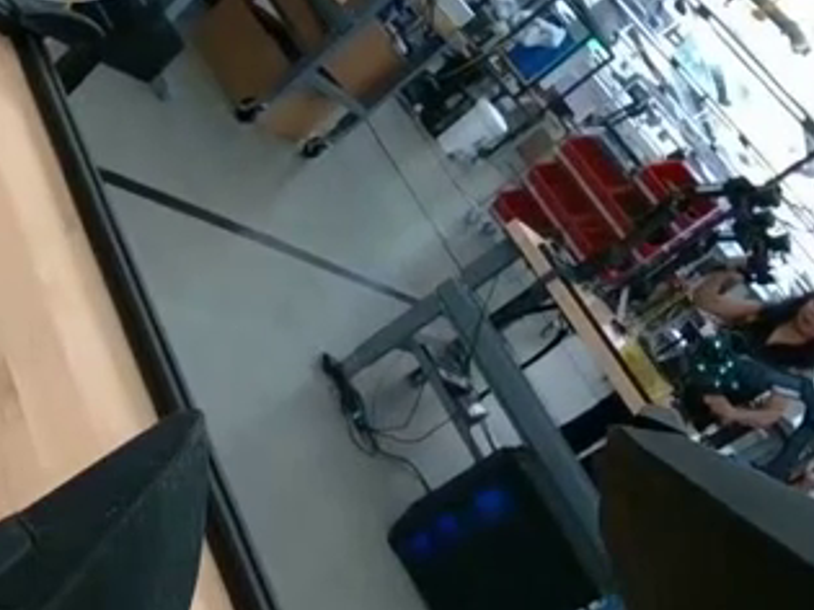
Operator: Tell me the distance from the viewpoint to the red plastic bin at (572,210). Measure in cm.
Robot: 399.6 centimeters.
